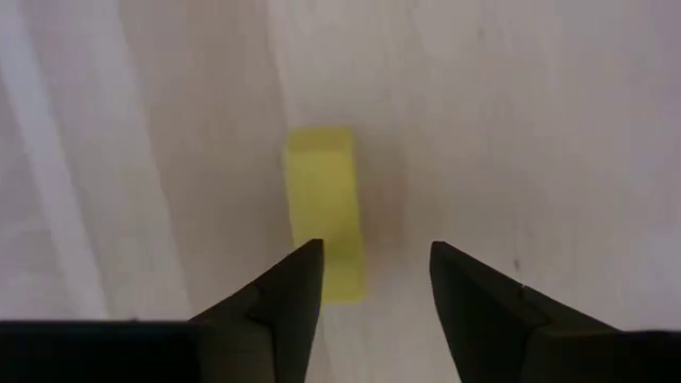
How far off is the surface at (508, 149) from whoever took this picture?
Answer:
Approximately 118 mm
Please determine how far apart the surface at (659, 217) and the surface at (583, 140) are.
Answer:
Approximately 39 mm
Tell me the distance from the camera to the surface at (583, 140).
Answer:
Approximately 116 mm
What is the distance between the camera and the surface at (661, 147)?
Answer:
Approximately 115 mm
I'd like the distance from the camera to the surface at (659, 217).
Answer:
Approximately 119 mm
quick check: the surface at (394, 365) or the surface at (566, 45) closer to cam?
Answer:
The surface at (566, 45)
